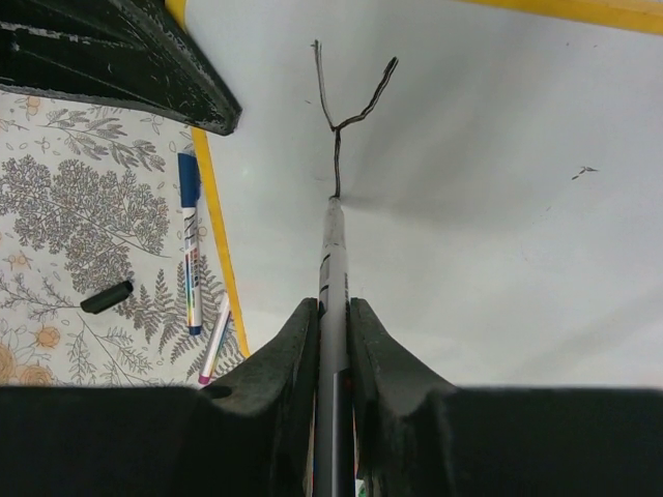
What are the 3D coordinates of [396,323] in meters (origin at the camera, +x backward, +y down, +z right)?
(-0.245, 0.041, 0.036)

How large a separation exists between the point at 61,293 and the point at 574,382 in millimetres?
384

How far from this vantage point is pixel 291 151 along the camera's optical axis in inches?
6.48

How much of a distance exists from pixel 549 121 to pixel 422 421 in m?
0.12

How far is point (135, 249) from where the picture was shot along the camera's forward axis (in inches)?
14.21

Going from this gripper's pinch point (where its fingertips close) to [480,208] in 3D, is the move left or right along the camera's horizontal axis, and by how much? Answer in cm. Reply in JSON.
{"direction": "right", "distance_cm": 5.4}

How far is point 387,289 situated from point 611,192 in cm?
10.7

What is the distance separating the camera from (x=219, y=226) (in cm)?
20.7

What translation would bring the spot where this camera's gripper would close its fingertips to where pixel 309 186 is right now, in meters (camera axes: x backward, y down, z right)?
(-0.028, -0.044, -0.010)

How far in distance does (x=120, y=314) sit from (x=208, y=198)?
222mm

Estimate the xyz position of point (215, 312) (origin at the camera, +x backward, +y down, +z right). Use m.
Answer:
(-0.355, 0.050, -0.091)

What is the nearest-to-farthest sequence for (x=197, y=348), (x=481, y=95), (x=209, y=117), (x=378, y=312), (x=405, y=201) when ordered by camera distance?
(x=481, y=95) < (x=209, y=117) < (x=405, y=201) < (x=378, y=312) < (x=197, y=348)

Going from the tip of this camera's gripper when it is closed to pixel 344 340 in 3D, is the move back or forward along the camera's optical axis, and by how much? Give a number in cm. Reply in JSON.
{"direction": "back", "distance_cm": 2.7}

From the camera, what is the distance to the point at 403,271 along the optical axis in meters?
0.21

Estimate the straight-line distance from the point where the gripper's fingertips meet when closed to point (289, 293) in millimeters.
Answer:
94

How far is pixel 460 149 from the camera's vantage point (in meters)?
0.15

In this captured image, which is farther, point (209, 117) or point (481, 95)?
point (209, 117)

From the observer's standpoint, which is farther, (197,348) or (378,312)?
(197,348)

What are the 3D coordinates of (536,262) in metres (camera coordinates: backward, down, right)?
(-0.183, 0.006, 0.084)

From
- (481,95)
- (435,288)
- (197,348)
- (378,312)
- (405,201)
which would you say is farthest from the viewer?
(197,348)

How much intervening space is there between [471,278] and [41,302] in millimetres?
350

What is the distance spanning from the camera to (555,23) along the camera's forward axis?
11.1 cm

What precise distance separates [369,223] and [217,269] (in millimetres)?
203

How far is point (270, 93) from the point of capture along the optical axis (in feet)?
0.48

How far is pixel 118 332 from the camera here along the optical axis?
36.6cm

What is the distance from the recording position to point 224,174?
0.18m

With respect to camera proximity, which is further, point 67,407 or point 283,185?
point 283,185
